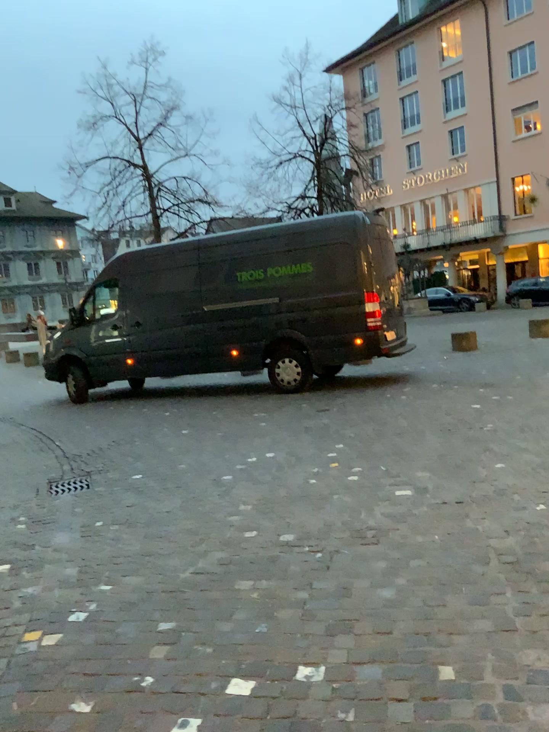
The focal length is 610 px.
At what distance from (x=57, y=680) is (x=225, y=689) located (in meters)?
0.71

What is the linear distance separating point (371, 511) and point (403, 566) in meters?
0.86

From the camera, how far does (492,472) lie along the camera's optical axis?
173 inches

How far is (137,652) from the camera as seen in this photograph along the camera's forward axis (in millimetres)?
2539

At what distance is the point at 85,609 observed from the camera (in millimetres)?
3004

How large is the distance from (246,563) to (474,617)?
1.29 m

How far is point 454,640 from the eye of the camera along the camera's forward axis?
2361mm

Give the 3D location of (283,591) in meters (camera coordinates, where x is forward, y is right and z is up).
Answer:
(2.94, 0.05, -1.14)

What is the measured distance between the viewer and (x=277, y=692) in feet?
7.12

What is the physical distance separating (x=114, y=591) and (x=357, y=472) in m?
2.29

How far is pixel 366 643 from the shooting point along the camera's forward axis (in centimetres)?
242

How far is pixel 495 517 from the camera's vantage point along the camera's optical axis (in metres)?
3.54

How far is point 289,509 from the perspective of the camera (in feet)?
13.7

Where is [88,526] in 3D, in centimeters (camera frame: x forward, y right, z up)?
(432, -131, -120)

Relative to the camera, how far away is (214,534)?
385cm

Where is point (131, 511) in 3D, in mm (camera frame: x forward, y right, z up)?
(4559, -1065, -1157)
